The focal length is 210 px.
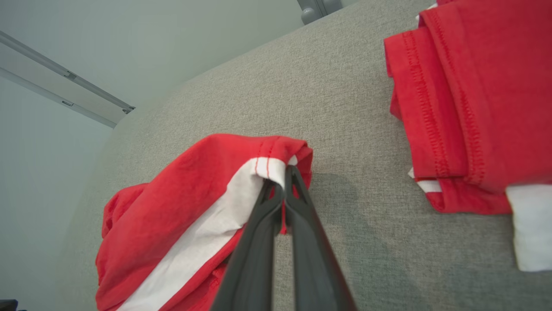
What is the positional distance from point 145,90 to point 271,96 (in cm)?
76.9

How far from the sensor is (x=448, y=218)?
12.5 cm

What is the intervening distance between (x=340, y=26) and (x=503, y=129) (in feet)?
0.664

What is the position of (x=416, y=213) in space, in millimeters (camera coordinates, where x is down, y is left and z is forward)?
(38, -90, 135)

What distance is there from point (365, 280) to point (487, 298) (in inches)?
2.43

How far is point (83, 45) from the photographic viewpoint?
0.639 metres

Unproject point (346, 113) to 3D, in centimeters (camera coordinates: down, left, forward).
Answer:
(-3.6, -6.2, 18.7)

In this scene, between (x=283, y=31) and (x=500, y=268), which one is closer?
(x=500, y=268)

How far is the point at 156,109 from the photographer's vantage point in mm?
423

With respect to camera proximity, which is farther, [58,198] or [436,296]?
[58,198]

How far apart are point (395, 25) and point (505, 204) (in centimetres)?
18.0

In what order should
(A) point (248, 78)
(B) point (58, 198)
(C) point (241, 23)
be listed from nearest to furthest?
(A) point (248, 78)
(C) point (241, 23)
(B) point (58, 198)

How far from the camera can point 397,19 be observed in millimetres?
206

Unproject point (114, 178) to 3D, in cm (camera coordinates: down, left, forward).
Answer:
(4.6, 30.4, 39.4)

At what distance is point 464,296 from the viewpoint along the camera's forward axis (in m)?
0.110

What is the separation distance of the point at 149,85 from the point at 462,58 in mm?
903

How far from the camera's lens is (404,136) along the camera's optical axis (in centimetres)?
15.6

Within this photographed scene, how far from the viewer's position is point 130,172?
0.362 metres

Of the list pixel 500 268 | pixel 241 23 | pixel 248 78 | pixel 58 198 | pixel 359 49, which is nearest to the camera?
pixel 500 268

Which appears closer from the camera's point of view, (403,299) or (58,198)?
(403,299)

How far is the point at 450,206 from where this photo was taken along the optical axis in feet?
0.374

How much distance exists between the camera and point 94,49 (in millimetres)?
652

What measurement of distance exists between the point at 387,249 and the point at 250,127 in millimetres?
172
